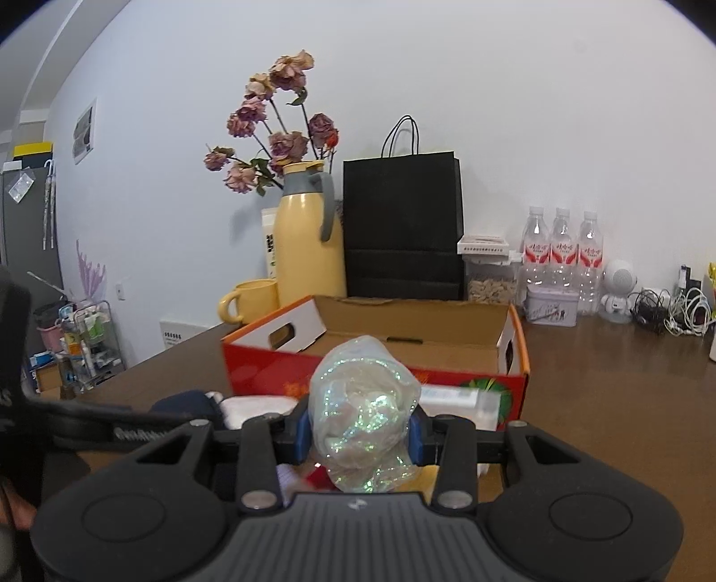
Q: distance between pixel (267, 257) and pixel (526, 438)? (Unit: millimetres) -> 715 mm
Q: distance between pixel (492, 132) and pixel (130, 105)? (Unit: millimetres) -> 1557 mm
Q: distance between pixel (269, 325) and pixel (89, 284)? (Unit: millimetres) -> 1926 mm
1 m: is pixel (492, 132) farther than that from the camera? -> no
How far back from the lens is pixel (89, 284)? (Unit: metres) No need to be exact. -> 1.56 m
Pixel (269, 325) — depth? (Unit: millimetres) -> 449 mm
